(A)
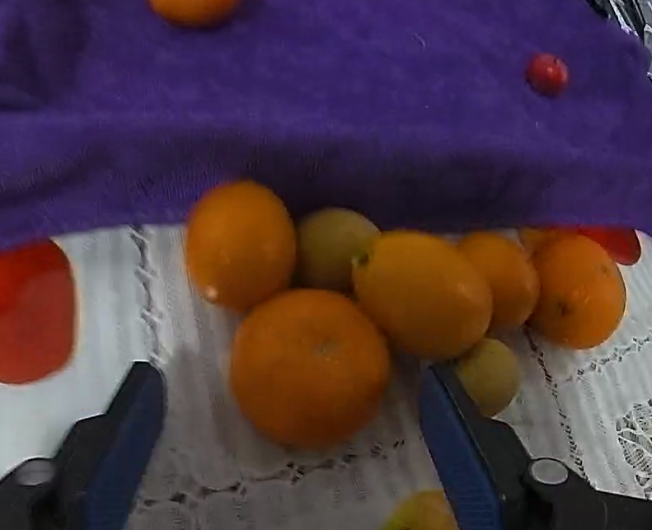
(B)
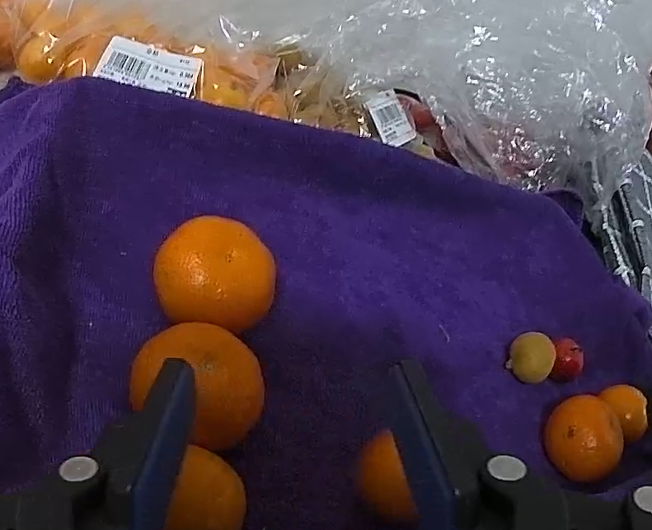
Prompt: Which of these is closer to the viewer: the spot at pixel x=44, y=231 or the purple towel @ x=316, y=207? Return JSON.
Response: {"answer": "spot at pixel x=44, y=231"}

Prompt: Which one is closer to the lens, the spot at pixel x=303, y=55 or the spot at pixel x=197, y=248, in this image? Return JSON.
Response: {"answer": "spot at pixel x=197, y=248"}

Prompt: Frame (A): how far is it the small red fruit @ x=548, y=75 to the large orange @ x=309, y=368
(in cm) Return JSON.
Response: {"answer_cm": 21.6}

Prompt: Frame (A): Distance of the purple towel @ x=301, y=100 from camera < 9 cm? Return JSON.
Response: {"answer": false}

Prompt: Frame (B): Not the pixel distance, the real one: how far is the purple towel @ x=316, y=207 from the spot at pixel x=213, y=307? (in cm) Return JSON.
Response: {"answer_cm": 11.8}

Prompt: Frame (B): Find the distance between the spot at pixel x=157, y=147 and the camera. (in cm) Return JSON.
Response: {"answer_cm": 21.9}

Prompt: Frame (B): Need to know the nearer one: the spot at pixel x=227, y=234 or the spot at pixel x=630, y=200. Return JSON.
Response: {"answer": "spot at pixel x=227, y=234"}

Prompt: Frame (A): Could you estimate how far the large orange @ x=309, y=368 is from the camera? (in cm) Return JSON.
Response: {"answer_cm": 11.5}

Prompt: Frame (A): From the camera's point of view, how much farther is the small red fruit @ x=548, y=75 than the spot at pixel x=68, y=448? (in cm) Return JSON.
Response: {"answer_cm": 16.4}

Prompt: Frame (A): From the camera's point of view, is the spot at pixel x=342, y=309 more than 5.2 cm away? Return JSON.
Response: {"answer": true}

